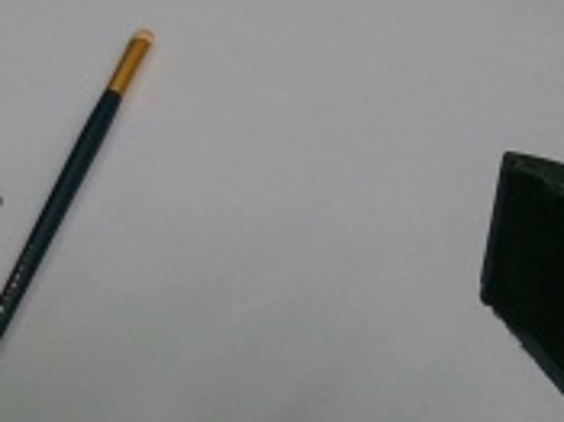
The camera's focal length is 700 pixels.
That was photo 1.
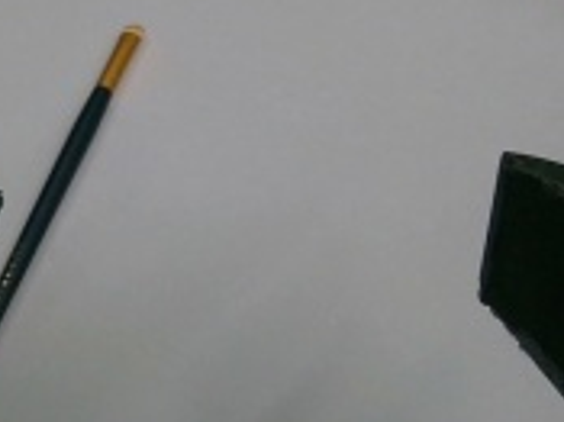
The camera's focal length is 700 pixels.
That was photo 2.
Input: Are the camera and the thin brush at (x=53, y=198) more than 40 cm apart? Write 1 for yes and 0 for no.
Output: 0
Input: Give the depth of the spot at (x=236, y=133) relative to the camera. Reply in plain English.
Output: I'd estimate 25.0 cm.
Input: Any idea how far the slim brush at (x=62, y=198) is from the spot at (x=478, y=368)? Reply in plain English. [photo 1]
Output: I get 13.0 cm.
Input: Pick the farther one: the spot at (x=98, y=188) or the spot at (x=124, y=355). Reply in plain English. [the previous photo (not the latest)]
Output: Looks like the spot at (x=98, y=188).
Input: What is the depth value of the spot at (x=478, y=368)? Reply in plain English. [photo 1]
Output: I'd estimate 20.8 cm.
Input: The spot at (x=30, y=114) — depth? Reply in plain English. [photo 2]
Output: Roughly 23.8 cm from the viewpoint.
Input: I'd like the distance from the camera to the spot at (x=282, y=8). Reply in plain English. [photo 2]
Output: The spot at (x=282, y=8) sits about 30.5 cm away.
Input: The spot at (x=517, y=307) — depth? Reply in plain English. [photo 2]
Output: Its depth is about 9.7 cm.
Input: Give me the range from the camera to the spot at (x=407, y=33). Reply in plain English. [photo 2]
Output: The spot at (x=407, y=33) sits about 30.6 cm away.
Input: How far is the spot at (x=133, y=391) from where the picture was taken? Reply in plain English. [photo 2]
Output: Roughly 18.3 cm from the viewpoint.
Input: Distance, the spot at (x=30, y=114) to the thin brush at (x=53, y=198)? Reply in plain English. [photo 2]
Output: Approximately 4.4 cm.
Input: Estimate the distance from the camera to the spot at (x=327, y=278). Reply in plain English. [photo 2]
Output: It's 21.7 cm away.
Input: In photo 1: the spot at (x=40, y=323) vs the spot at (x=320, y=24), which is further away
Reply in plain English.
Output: The spot at (x=320, y=24), I'd say.
